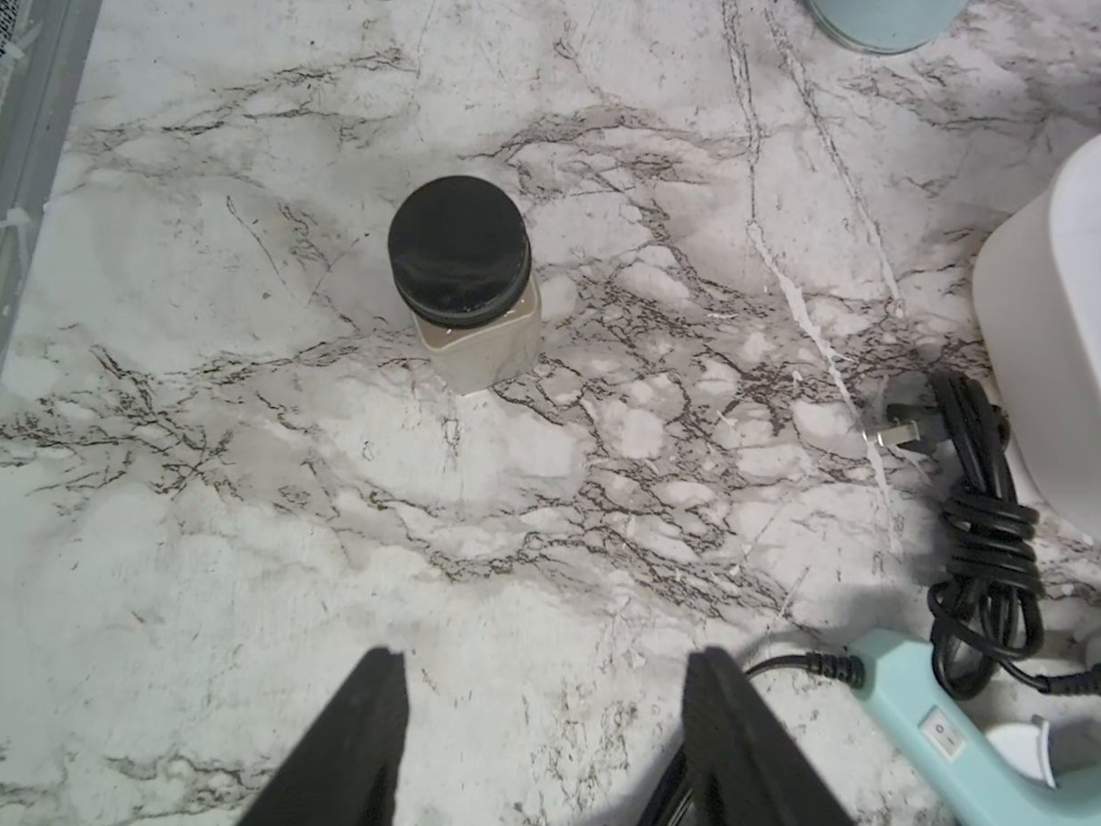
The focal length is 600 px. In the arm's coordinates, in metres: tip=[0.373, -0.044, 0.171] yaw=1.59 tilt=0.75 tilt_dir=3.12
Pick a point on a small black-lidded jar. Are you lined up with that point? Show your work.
Small black-lidded jar: pixel (464, 262)
Going straight down, the gripper lands at: (522, 579)
Offset right in the picture ≈ -0.017 m
Offset up in the picture ≈ 0.090 m
Picture right, in the arm's axes = (cos(yaw), sin(yaw)) = (cos(1.59), sin(1.59)) = (-0.019, 1.000)
Picture up, in the arm's axes = (-sin(yaw), cos(yaw)) = (-1.000, -0.019)
Move = offset right × picture right + offset up × picture up = -0.017 × (-0.019, 1.000) + 0.090 × (-1.000, -0.019) = (-0.090, -0.019) m
Goal = tip + move = (0.373, -0.044) + (-0.090, -0.019) = (0.283, -0.063) m
Length of the move = √((-0.090)² + (-0.019)²) = 0.092 m
Lined up (within 0.02 m)? 0.092 ≥ 0.02, so no
